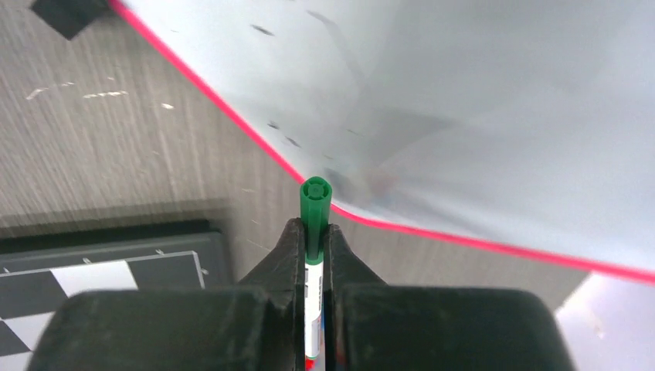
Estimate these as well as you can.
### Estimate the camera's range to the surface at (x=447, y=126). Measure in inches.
Approximately 3.3 inches.

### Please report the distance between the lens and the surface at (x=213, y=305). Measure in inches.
Looks like 1.3 inches.

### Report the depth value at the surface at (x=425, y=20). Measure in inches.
Estimated at 2.5 inches.

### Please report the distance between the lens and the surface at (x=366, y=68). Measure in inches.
The depth is 3.2 inches.

